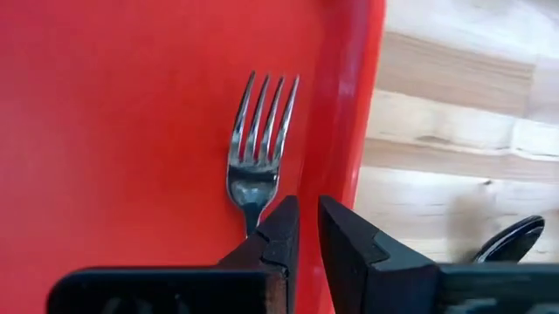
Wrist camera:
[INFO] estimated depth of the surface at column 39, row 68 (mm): 112
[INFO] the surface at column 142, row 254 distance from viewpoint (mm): 131
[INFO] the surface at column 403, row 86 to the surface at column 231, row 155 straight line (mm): 105
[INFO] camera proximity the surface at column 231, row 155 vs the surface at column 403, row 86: surface at column 231, row 155
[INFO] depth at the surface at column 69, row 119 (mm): 117
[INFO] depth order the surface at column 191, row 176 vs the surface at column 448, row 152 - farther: surface at column 448, row 152
